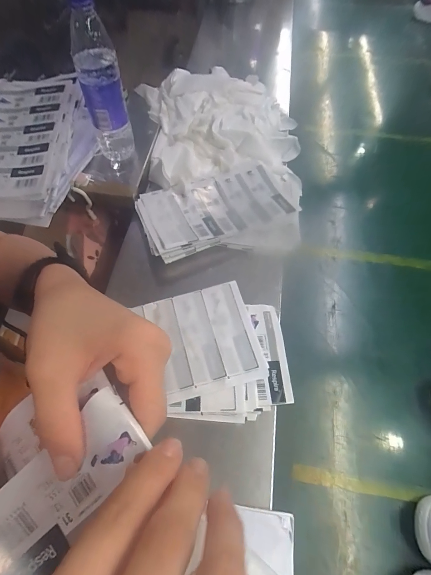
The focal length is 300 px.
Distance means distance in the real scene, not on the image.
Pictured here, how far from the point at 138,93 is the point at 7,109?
0.910 ft

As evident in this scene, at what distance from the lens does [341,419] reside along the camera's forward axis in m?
0.402

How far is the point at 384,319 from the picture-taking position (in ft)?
1.560

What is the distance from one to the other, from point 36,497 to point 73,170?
0.512 m

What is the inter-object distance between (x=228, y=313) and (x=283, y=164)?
348 millimetres

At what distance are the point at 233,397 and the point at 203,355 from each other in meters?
0.065

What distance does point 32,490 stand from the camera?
0.155 m

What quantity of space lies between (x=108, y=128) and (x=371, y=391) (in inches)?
22.69

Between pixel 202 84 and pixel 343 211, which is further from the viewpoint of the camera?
pixel 202 84

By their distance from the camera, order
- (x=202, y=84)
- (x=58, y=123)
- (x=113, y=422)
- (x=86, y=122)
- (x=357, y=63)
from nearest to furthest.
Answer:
1. (x=113, y=422)
2. (x=58, y=123)
3. (x=86, y=122)
4. (x=202, y=84)
5. (x=357, y=63)

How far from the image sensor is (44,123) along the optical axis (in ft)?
1.580

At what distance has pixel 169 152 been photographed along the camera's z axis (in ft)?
1.760

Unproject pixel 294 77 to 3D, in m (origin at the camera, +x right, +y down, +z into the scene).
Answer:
(0.217, -0.581, 0.892)

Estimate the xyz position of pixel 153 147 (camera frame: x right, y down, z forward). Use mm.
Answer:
(-124, -271, 598)

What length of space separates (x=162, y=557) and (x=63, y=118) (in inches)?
22.89

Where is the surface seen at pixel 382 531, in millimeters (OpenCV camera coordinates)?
(193, 284, 345)

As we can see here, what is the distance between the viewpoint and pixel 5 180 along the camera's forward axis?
44.3 cm

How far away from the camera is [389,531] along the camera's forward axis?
0.345 m

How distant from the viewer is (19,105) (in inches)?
19.91

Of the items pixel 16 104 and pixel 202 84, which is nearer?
pixel 16 104

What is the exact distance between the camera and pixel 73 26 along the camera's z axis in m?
0.413

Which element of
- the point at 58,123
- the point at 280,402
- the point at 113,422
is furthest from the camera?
the point at 58,123
